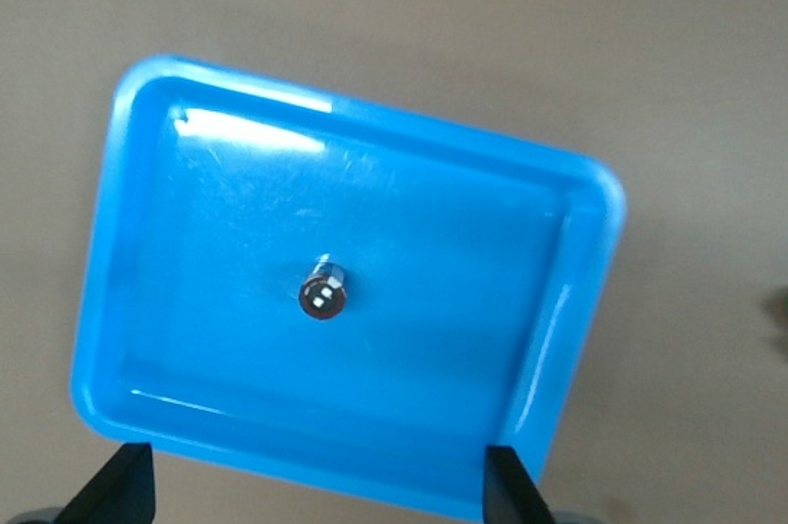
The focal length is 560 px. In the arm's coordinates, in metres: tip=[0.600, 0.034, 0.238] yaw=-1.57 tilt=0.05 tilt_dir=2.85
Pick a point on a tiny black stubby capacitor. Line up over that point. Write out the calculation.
Tiny black stubby capacitor: at (322, 296)
Spot straight below the gripper: (344, 305)
Error right in the image ≈ -0.012 m
Error up in the image ≈ 0.015 m
Image right, in the arm's axes = (cos(yaw), sin(yaw)) = (cos(-1.57), sin(-1.57)) = (0.001, -1.000)
Image up, in the arm's axes = (-sin(yaw), cos(yaw)) = (1.000, 0.001)
Move = error right × image right + error up × image up = -0.012 × (0.001, -1.000) + 0.015 × (1.000, 0.001) = (0.015, 0.012) m
New position = tip + move = (0.600, 0.034) + (0.015, 0.012) = (0.615, 0.046) m
Distance to move = √(0.015² + 0.012²) = 0.019 m
Already lined up (within 0.02 m)? 0.019 < 0.02, so yes
